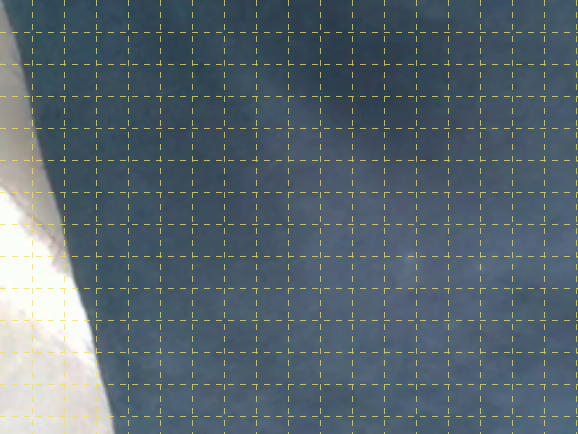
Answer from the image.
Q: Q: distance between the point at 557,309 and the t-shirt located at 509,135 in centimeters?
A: 3.2
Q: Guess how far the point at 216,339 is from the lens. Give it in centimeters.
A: 12.6
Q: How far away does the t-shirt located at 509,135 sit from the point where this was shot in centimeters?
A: 12.0
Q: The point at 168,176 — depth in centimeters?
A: 11.6
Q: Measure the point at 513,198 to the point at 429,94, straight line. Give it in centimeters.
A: 2.1
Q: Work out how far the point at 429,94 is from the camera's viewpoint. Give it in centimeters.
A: 11.6
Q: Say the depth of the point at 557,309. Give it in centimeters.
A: 13.3
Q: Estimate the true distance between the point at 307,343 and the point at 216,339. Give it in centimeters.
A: 1.4
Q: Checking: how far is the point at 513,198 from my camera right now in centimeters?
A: 12.4
